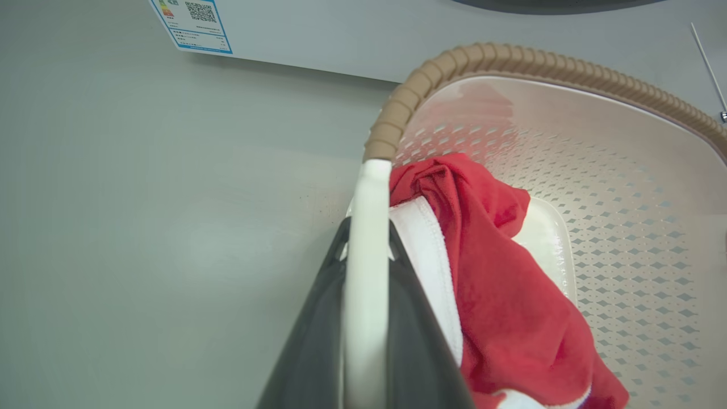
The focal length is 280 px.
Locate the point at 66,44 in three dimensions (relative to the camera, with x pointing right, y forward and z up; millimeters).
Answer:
(-354, 303, 203)

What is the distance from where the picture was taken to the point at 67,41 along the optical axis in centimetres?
30.3

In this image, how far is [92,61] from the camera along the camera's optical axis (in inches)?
12.16

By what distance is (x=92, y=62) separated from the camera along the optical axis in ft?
1.013

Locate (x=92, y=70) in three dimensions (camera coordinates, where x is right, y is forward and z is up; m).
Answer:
(-0.320, 0.307, 0.171)

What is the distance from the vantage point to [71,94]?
11.71 inches

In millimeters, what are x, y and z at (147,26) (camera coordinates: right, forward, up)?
(-267, 325, 232)

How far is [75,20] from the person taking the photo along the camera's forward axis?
12.13 inches

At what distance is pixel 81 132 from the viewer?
0.288m

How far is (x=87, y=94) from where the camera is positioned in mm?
301

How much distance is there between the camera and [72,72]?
0.301 metres

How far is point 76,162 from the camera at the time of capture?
27.9 cm
